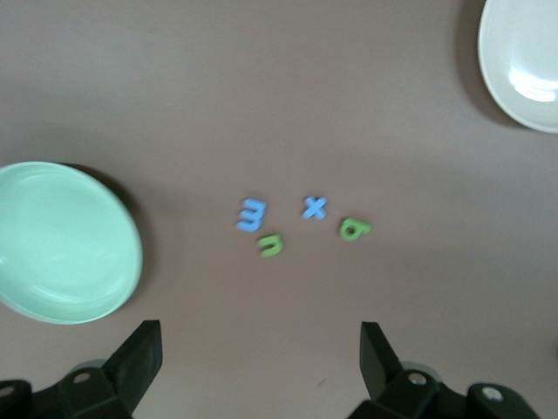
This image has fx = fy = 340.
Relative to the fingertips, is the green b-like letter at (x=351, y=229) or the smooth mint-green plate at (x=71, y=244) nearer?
green b-like letter

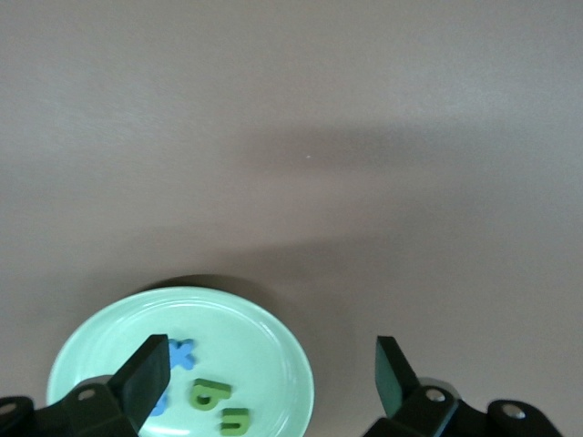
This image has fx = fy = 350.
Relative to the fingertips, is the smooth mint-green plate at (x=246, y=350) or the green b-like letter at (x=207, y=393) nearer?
smooth mint-green plate

